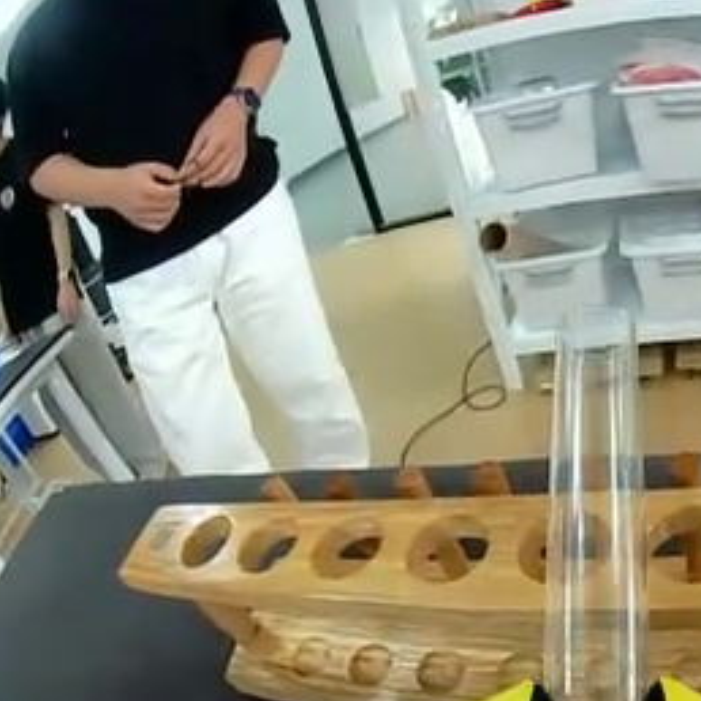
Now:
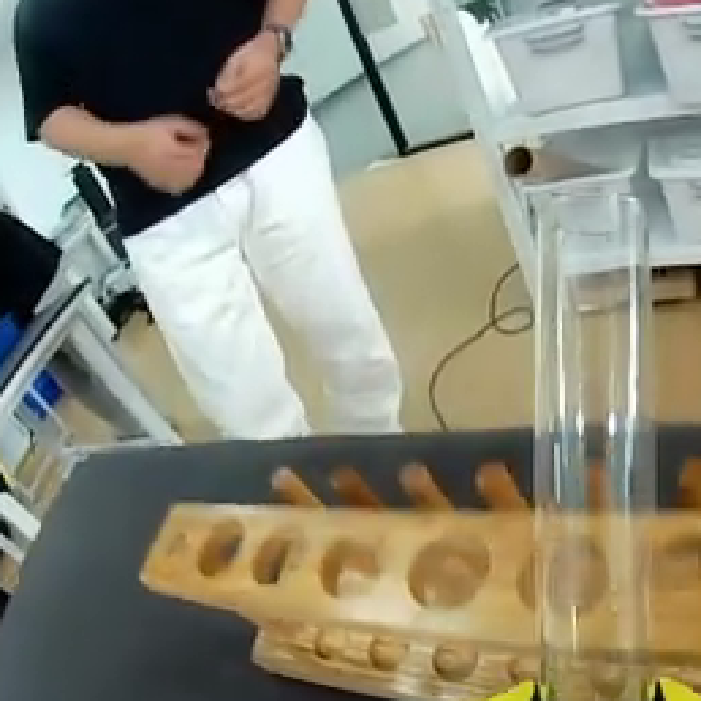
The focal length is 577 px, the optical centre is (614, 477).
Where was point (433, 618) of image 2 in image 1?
[430, 592]
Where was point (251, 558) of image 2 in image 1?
[237, 549]
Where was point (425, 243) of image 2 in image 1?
[399, 319]
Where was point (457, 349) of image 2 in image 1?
[429, 424]
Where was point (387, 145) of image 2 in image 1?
[363, 220]
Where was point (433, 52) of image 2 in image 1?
[412, 129]
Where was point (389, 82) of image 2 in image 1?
[369, 157]
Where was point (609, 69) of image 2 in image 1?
[585, 147]
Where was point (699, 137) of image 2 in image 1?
[669, 215]
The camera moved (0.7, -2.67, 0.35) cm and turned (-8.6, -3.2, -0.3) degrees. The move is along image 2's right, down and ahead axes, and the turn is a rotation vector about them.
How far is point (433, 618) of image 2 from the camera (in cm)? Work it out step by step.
In image 1: (430, 592)
Lens distortion: too large to triangulate
Estimated depth ≈ 12.9 cm
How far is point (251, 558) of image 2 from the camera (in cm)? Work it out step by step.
In image 1: (237, 549)
Lens distortion: too large to triangulate
Estimated depth ≈ 15.1 cm
